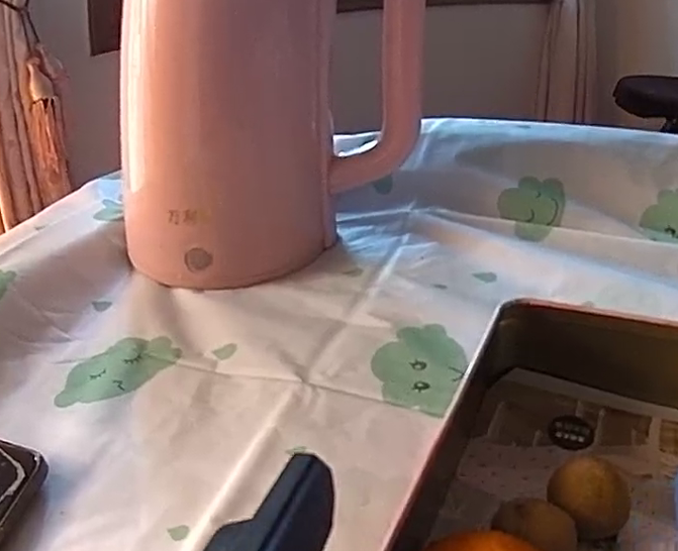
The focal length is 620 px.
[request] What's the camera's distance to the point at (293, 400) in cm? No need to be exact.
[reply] 26
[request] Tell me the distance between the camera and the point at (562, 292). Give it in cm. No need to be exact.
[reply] 32
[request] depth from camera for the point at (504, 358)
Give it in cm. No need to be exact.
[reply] 25
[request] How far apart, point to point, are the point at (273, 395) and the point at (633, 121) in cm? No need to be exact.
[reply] 226
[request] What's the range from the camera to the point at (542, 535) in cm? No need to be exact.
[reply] 16
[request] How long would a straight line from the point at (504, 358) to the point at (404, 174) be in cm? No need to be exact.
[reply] 21
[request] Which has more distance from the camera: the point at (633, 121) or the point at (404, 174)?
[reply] point at (633, 121)
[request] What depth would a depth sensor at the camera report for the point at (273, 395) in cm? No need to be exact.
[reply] 27
